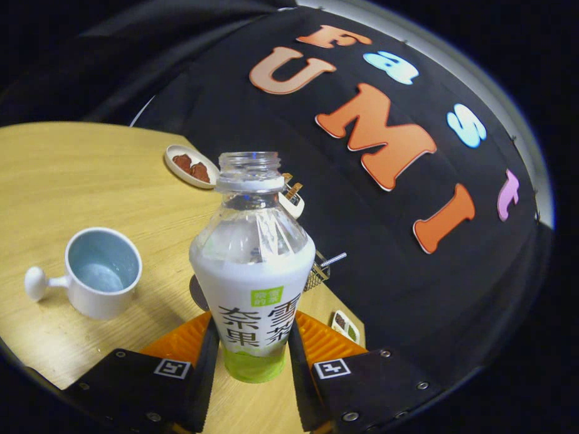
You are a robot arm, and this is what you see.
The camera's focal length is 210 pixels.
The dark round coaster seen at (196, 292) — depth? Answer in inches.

9.8 in from the camera.

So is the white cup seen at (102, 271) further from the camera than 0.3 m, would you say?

no

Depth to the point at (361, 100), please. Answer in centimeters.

Roughly 57.0 cm from the viewpoint.

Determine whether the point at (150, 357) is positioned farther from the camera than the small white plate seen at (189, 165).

no

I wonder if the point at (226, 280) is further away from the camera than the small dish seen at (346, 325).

no

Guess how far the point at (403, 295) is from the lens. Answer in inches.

The camera is 24.2 in from the point at (403, 295).

